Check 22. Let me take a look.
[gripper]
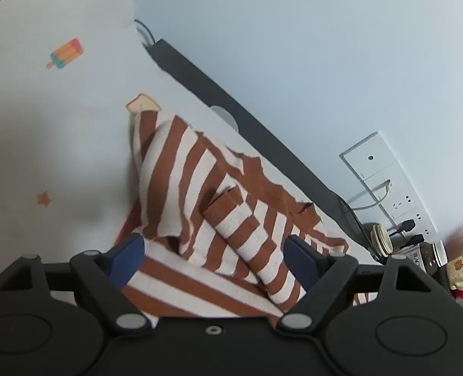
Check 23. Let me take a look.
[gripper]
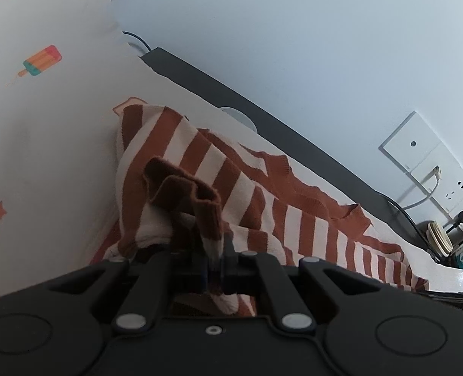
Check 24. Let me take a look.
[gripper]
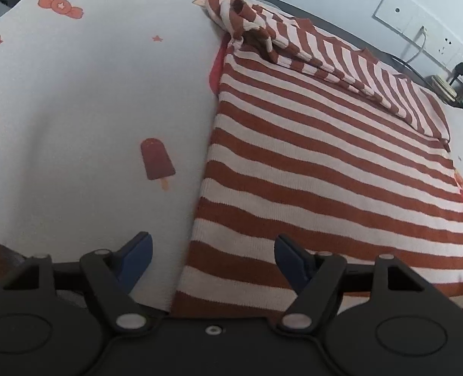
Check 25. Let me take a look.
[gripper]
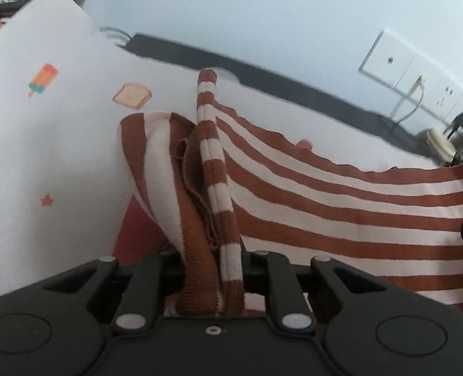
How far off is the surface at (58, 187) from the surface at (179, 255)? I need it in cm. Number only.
16.9
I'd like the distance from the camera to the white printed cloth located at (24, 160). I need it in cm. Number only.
20.8
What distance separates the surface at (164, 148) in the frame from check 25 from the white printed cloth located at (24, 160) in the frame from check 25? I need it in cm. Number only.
17.4
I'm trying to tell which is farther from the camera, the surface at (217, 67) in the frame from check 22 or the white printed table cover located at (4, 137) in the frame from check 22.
surface at (217, 67) in the frame from check 22
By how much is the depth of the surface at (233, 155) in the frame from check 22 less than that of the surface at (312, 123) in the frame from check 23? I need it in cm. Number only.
7.1
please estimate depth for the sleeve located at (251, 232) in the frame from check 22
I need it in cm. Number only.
30.4
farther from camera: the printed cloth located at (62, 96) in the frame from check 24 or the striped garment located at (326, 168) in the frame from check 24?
striped garment
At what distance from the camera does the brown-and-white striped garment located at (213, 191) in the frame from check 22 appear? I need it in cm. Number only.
29.8
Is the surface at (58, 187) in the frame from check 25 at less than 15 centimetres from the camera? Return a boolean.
false
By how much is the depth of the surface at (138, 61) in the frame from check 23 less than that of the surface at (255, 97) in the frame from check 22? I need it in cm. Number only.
17.1
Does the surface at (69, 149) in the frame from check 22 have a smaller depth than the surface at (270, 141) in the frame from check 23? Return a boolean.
true
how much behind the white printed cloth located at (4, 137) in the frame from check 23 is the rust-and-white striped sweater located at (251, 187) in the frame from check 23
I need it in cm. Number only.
8.2
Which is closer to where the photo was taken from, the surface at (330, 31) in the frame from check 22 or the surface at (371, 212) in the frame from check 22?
surface at (330, 31) in the frame from check 22
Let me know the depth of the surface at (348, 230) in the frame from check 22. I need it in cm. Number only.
56.6
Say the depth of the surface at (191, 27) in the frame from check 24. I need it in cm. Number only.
30.4
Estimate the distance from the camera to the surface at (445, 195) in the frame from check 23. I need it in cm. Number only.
46.3
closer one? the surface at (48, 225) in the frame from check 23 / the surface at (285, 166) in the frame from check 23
surface at (48, 225) in the frame from check 23
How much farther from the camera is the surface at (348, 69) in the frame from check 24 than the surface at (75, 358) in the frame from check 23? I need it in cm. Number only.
31.7
